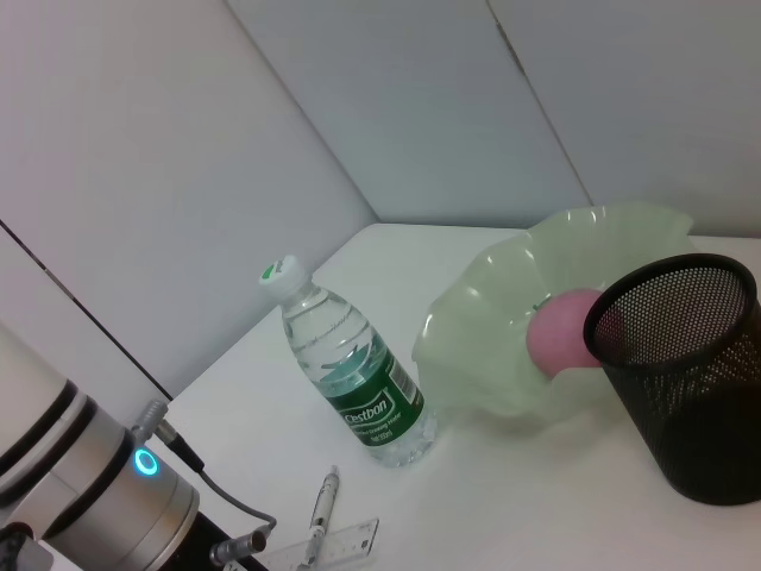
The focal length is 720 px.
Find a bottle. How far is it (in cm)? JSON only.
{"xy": [341, 353], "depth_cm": 49.9}
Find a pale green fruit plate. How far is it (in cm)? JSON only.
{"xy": [469, 353], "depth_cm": 56.7}
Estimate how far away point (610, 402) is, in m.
0.474
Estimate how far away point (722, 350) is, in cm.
31.7
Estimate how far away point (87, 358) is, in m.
0.878
